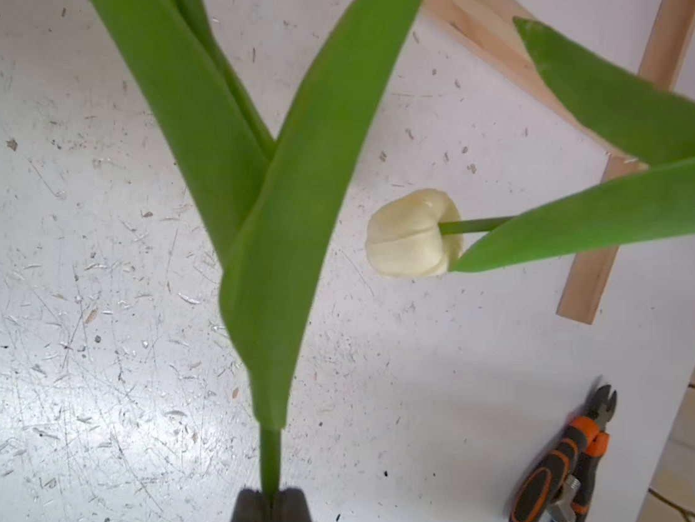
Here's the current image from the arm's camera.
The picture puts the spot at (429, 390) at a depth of 13 inches.
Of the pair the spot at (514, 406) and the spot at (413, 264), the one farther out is the spot at (514, 406).
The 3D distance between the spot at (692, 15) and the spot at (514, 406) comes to 13 inches.
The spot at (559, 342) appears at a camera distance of 16 inches.
